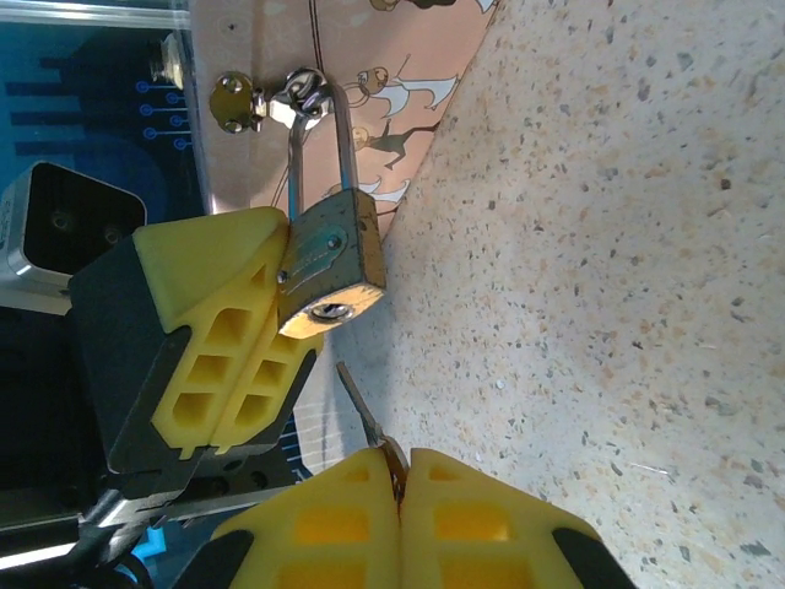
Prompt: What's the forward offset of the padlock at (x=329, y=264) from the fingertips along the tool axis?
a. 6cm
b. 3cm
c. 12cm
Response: b

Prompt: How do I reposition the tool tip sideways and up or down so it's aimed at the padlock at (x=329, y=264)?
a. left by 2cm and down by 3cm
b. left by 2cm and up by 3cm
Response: b

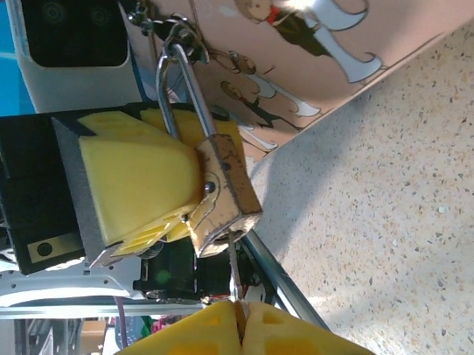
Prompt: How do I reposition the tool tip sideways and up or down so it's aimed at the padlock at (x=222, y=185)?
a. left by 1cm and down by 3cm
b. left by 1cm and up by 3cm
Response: b

